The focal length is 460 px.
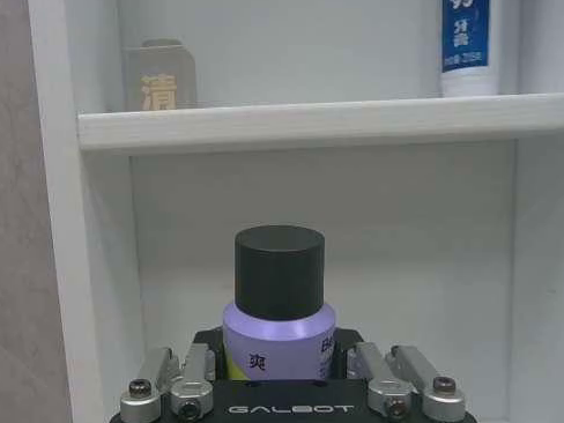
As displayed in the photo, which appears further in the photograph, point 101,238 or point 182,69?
point 182,69

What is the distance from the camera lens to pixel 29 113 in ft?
1.021

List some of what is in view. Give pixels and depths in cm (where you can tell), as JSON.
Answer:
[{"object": "small jar", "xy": [162, 74], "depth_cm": 26.3}, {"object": "bottle", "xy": [281, 333]}, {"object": "blue-and-white tube", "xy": [467, 21], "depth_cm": 29.1}]

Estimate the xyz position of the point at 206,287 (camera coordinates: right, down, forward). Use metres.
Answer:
(-0.055, 0.054, 0.322)

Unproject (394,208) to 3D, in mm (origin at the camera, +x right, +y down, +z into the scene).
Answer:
(79, -2, 328)

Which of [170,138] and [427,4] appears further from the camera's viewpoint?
[427,4]

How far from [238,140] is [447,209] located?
0.583ft

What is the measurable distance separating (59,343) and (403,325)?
0.842 ft

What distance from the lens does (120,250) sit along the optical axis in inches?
10.66

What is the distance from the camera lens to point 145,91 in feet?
0.861

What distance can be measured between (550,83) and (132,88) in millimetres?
250

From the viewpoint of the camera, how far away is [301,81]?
0.312m

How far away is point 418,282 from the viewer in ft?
1.097

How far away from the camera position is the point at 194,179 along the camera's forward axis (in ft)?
1.035

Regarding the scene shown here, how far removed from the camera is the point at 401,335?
0.336 m

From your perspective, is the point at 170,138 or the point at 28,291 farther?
the point at 28,291

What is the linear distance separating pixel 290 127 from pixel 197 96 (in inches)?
3.29

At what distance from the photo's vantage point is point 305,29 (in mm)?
309
